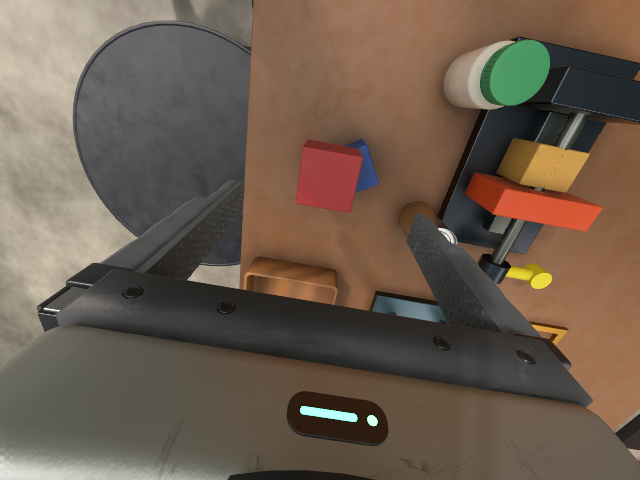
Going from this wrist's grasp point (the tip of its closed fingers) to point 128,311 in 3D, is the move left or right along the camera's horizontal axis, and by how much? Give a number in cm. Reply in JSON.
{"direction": "left", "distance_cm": 5.2}

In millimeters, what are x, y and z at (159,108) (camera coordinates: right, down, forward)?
(-328, -269, 557)

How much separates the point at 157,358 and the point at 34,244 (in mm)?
1932

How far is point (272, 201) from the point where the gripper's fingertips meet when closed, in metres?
0.205

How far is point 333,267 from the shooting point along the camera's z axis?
444mm

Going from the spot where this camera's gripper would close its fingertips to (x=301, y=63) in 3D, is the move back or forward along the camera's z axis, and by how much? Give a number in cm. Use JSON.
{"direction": "forward", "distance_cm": 10.8}

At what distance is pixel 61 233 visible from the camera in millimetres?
1341

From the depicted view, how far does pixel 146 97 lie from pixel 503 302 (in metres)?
0.683

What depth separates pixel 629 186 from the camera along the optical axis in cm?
36.6

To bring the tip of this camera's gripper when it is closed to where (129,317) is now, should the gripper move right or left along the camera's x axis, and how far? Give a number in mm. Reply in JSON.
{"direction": "left", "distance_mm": 51}

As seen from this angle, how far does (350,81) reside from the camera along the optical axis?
12.67 inches

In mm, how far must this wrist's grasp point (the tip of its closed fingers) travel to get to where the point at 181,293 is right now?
145

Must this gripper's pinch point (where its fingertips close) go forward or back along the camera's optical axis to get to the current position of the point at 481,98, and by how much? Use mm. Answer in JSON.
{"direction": "forward", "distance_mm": 52}

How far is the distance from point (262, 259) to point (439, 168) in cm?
28.7

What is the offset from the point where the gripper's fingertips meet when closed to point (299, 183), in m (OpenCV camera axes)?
(-0.027, -0.037, 0.072)

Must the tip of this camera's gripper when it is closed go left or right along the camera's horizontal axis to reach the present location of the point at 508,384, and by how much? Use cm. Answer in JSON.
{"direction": "right", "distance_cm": 3.9}

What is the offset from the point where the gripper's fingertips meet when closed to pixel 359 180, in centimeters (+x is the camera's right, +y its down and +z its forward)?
(4.1, -5.0, 11.8)

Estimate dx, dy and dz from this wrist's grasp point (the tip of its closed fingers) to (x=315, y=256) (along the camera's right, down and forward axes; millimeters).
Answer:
(-13, 47, 228)

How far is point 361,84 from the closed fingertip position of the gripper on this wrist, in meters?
0.205

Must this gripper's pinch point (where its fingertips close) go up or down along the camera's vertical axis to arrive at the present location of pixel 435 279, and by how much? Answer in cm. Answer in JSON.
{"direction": "down", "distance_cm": 4.3}
